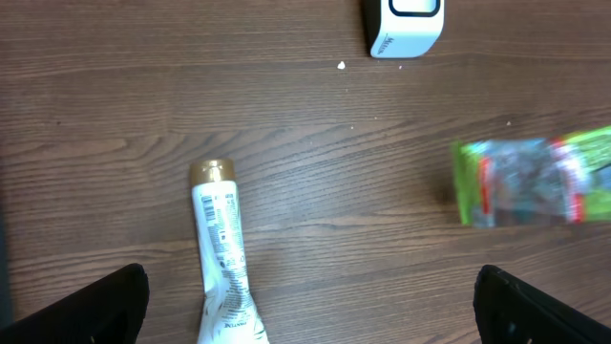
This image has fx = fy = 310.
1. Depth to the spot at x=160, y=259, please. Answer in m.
Approximately 0.34 metres.
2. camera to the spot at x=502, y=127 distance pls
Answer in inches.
Approximately 18 inches.
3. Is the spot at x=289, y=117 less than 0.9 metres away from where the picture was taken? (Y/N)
Y.
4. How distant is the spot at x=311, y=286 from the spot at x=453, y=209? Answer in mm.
Approximately 220 millimetres.
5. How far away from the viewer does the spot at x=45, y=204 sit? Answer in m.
Approximately 0.33 metres.
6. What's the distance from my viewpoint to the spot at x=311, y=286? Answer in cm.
Approximately 37 centimetres.
